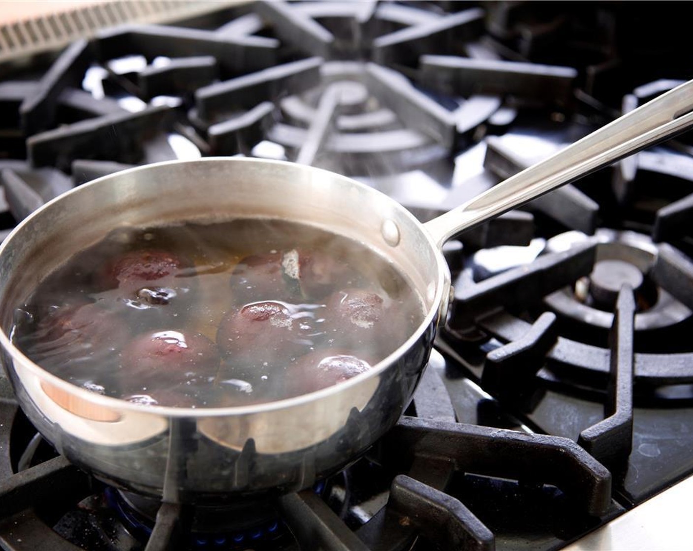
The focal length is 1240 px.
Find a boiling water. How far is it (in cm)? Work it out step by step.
Pixel: (217, 313)
Opposite edges: (15, 323), (420, 301)
Span in pixels = √((420 - 15)² + (323 - 301)²) = 406 px
Actual span ≈ 20.8 cm
Distance from the camera = focal length × actual span / span in pixels = 1240 × 20.8 / 406 = 63.5 cm
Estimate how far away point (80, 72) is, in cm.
95.0
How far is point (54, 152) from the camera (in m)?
0.826
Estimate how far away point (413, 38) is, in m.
0.964
